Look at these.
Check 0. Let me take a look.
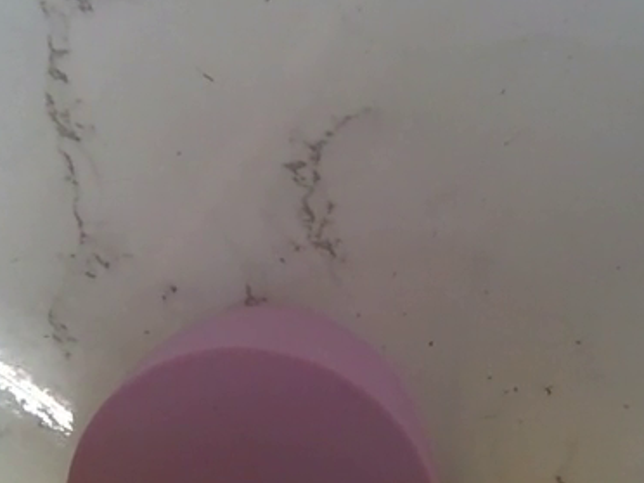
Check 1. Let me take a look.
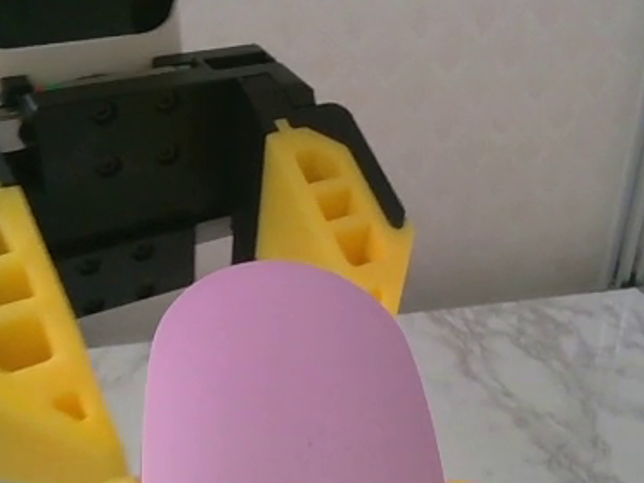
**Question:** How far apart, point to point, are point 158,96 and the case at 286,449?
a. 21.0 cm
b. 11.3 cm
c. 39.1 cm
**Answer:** b

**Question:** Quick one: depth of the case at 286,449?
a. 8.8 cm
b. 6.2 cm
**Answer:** a

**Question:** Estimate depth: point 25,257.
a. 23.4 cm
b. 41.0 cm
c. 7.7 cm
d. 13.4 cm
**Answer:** d

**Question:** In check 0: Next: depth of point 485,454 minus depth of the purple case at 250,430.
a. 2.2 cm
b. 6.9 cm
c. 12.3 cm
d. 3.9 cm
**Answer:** a

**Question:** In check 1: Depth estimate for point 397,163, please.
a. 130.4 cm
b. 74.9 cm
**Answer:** b

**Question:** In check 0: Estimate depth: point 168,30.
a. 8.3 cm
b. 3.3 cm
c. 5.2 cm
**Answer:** a

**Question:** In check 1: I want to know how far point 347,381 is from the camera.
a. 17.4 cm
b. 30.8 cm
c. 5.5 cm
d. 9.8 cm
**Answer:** d

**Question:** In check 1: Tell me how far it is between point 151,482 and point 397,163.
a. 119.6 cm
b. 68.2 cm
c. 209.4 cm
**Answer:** b

